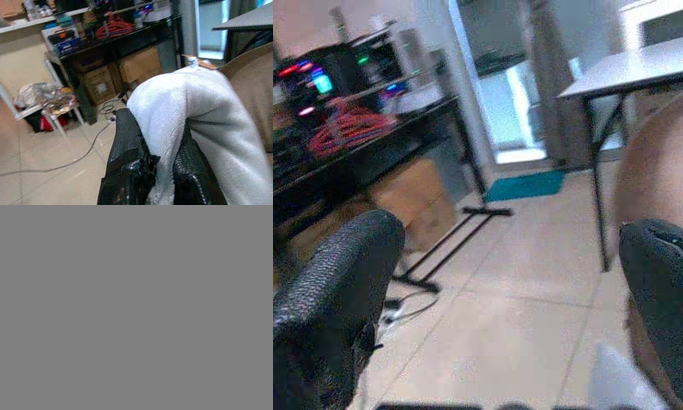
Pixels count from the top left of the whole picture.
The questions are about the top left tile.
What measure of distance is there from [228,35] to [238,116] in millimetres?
977

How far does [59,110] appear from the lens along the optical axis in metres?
1.489

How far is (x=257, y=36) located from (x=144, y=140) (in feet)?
3.599

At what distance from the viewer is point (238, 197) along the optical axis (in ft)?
0.288

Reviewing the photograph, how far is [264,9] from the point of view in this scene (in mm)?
1002

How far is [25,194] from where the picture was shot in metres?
1.169

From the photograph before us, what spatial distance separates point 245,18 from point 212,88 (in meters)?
1.099

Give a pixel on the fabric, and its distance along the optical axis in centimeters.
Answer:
[192,111], 7.6 centimeters

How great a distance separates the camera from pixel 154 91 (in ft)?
0.228

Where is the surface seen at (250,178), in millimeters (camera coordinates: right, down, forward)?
(56, 38, 86)

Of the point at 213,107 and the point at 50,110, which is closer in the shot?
the point at 213,107

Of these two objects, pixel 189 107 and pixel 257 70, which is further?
pixel 257 70

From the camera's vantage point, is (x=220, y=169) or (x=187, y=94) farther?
(x=220, y=169)

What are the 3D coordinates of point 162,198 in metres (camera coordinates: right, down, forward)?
(0.008, 0.034, 0.060)

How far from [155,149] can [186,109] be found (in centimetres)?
2.1

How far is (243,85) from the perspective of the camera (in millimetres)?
554

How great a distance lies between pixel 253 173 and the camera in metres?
0.086

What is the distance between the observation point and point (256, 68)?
1.833 ft
